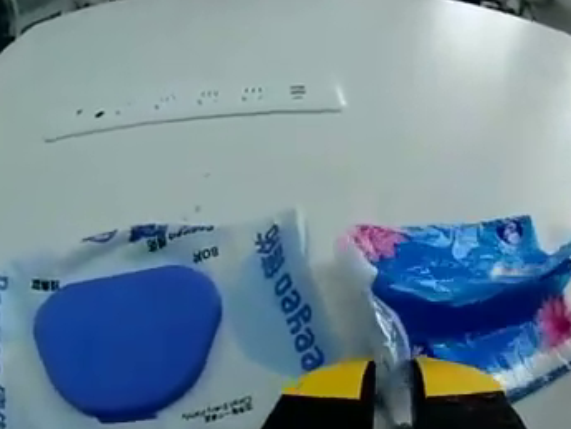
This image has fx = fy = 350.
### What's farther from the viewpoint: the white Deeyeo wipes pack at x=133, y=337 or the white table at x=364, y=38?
white table

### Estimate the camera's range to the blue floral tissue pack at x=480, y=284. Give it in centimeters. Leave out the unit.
14.2

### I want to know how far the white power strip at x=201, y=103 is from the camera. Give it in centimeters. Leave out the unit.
30.4

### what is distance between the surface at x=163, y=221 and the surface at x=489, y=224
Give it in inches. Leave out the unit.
7.9

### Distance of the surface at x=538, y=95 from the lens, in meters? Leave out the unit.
0.351

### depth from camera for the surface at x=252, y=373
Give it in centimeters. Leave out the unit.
13.9

